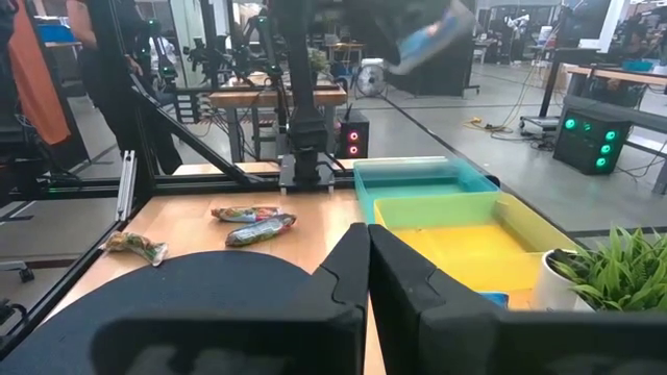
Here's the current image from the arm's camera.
Measured in 3D, the distance from pixel (x=320, y=286) to pixel (x=241, y=91) is 2.05 metres.
Of pixel (x=241, y=91) and pixel (x=414, y=188), the one with the larger depth is pixel (x=241, y=91).
Of pixel (x=64, y=231) and pixel (x=347, y=136), the one in front from the camera's view is pixel (x=64, y=231).
Of pixel (x=320, y=286) and pixel (x=600, y=165), the shallower in depth is pixel (x=320, y=286).
As the crow flies, pixel (x=414, y=188) to pixel (x=600, y=165) is 3.30 metres.
Going straight from pixel (x=347, y=136) to pixel (x=524, y=200) covers 1.51 metres.
